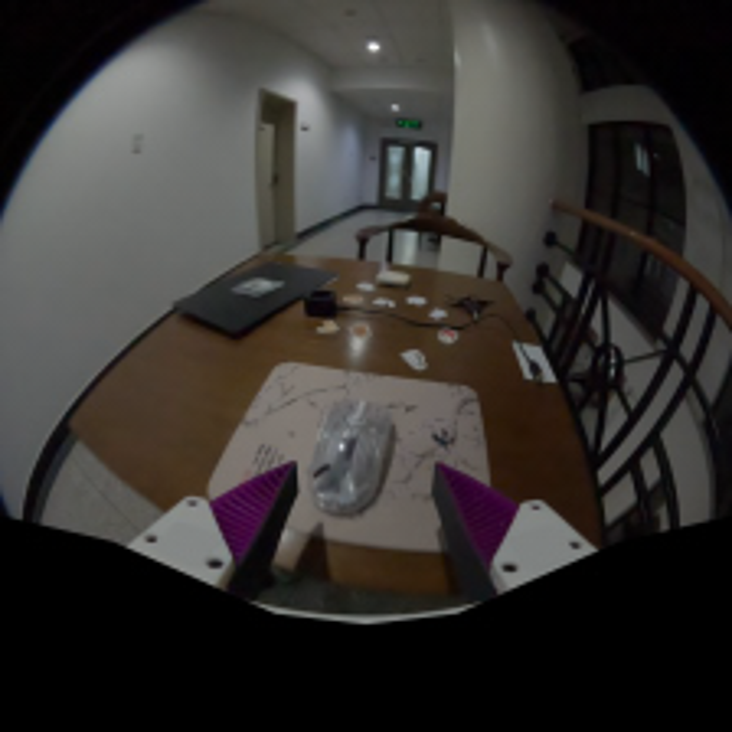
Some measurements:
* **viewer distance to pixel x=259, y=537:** 0.09 m.
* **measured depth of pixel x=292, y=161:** 2.85 m.
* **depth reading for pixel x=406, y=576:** 0.18 m.
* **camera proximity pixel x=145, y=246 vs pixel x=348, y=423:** Pixel x=348, y=423.
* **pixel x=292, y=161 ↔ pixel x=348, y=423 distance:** 3.80 m.
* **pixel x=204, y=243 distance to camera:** 2.03 m.
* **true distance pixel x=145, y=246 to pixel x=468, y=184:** 2.15 m.
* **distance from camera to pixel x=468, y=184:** 1.34 m.
